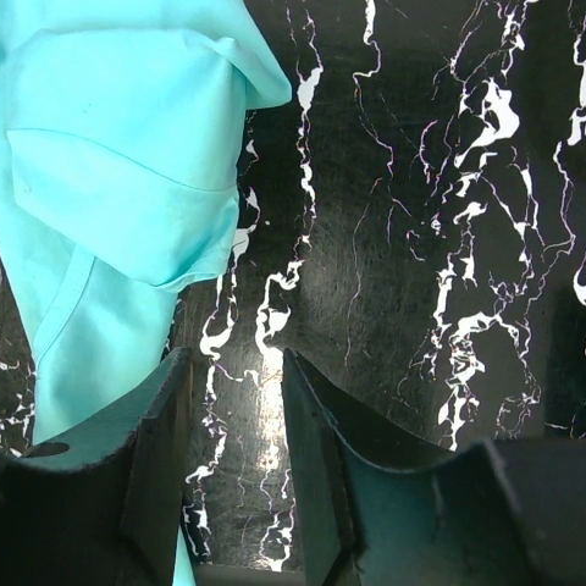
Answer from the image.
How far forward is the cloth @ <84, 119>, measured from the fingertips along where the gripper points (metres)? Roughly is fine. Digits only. 0.16
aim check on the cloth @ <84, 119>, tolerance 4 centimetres No
